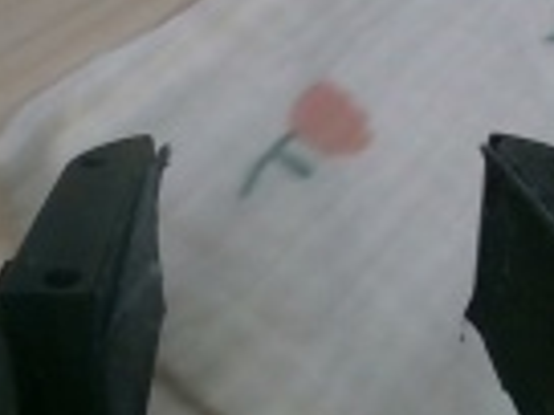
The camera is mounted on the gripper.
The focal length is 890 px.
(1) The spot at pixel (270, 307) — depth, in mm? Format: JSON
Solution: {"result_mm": 141}
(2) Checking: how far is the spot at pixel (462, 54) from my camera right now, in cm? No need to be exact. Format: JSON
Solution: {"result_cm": 17}
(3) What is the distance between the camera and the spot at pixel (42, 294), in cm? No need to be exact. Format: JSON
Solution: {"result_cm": 7}
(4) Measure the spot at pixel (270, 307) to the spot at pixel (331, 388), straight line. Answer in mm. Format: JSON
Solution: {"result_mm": 15}
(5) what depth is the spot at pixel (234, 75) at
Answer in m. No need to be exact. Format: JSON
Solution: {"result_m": 0.16}
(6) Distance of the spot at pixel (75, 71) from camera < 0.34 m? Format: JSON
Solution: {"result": true}
